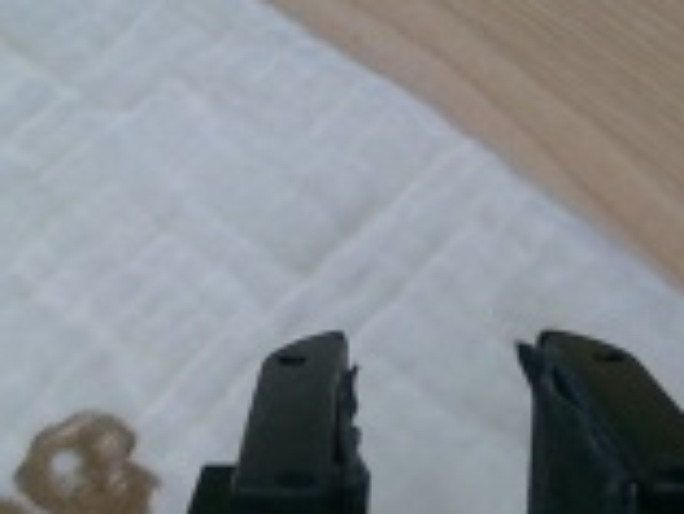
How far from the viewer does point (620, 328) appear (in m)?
0.167

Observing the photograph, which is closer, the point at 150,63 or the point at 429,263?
the point at 429,263

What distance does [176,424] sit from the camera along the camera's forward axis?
0.510 ft

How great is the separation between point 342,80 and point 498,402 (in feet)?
0.256

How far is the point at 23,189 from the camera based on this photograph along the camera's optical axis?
183mm

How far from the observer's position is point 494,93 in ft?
0.649

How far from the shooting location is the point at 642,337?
0.165 metres

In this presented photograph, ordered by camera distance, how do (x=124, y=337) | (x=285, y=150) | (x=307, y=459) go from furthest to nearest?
1. (x=285, y=150)
2. (x=124, y=337)
3. (x=307, y=459)

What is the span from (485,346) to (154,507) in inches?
2.45

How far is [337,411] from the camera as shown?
0.289ft

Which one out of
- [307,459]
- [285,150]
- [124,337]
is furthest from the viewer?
[285,150]

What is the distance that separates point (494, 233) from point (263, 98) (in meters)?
0.055

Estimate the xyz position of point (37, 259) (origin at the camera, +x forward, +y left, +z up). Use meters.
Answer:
(0.174, 0.055, -0.001)

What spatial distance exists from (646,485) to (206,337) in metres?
0.106

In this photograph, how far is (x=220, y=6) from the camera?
0.211 metres

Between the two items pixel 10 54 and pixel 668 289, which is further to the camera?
pixel 10 54

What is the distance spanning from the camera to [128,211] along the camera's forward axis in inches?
7.08

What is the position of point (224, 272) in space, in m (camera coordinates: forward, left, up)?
(0.172, 0.021, -0.003)

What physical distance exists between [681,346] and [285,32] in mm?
104

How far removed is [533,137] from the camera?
19.1 cm

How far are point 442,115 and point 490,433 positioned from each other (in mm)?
70

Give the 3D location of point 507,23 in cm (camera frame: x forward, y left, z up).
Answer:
(20.9, -3.6, 5.0)
